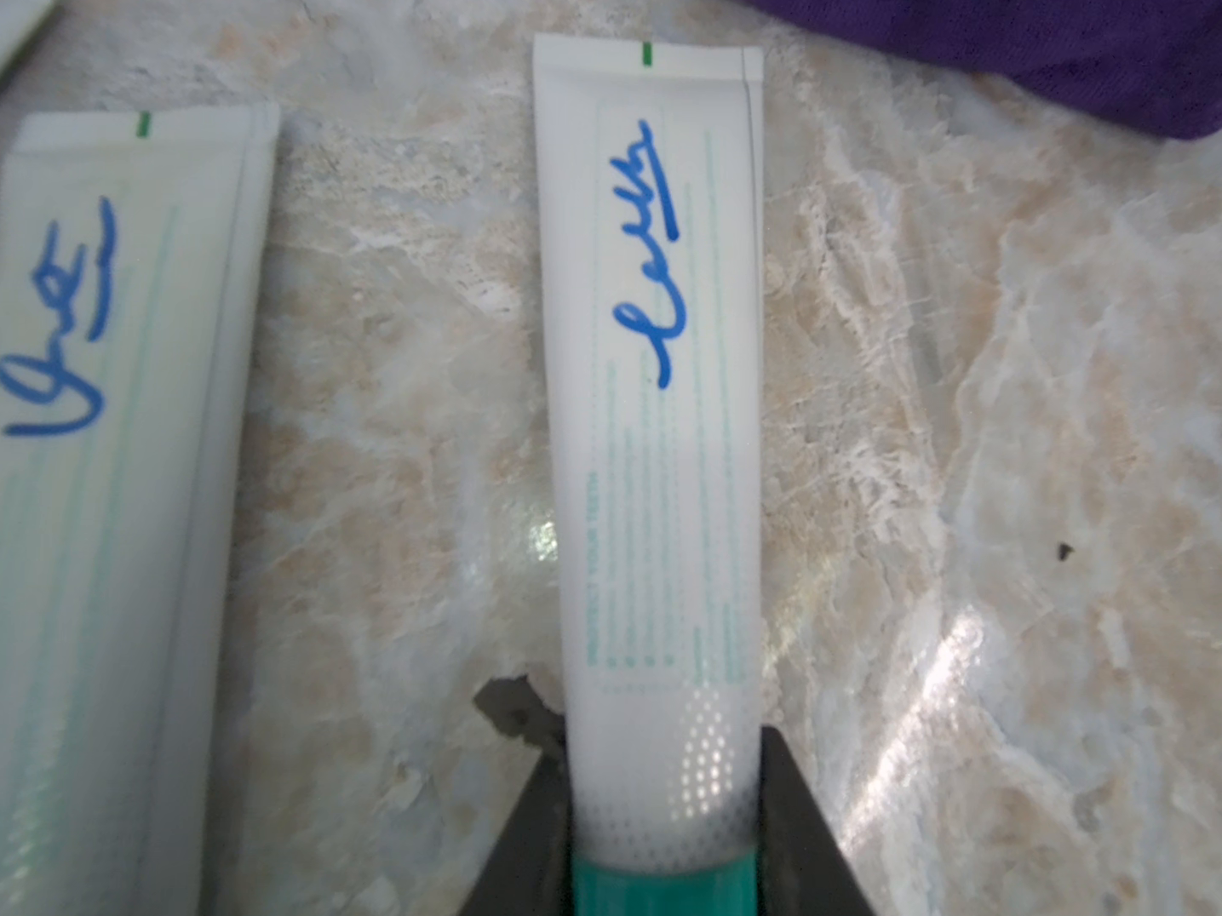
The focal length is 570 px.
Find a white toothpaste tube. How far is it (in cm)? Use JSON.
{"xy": [659, 437], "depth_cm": 10.0}
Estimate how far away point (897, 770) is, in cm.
10.5
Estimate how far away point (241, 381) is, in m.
0.10
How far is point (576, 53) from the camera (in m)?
0.12
